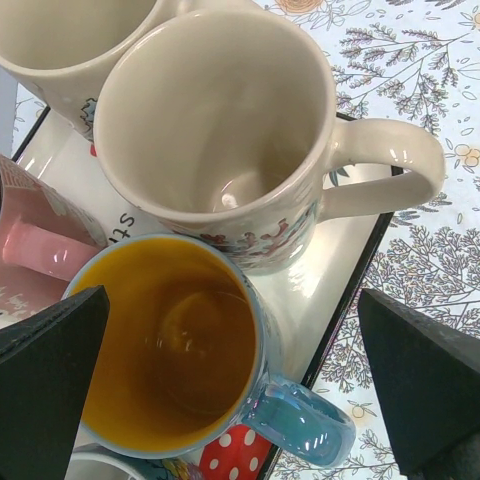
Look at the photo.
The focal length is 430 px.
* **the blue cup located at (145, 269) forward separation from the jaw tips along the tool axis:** 4.0 centimetres
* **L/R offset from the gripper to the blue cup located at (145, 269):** Left by 4.1 centimetres
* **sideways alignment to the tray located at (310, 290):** Right by 4.8 centimetres
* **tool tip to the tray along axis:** 7.0 centimetres
